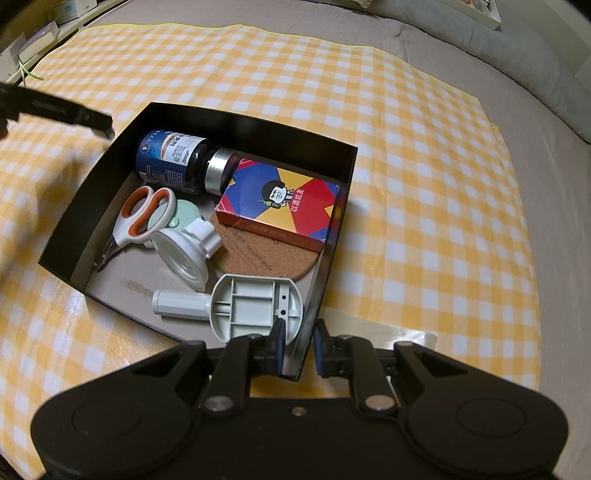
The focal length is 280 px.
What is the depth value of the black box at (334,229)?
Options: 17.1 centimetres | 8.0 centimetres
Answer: 17.1 centimetres
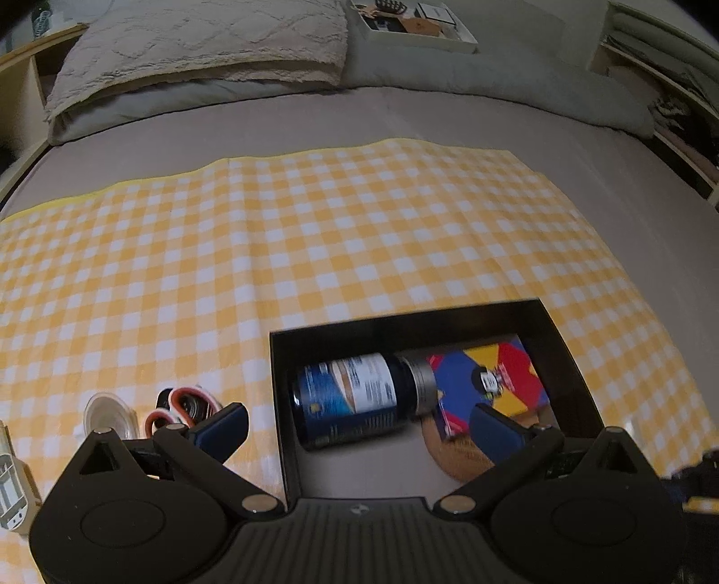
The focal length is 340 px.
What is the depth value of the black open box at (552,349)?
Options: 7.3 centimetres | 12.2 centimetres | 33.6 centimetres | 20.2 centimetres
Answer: 20.2 centimetres
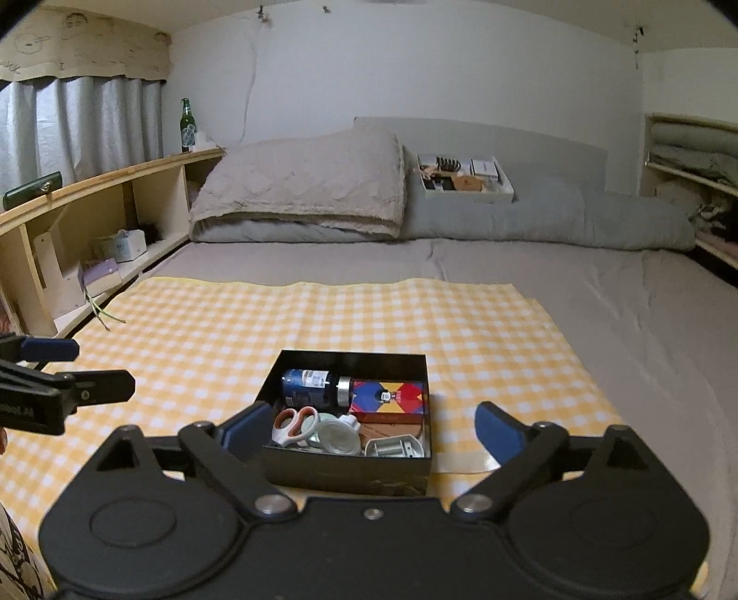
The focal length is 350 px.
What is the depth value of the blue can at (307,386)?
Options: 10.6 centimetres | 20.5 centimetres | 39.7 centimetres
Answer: 39.7 centimetres
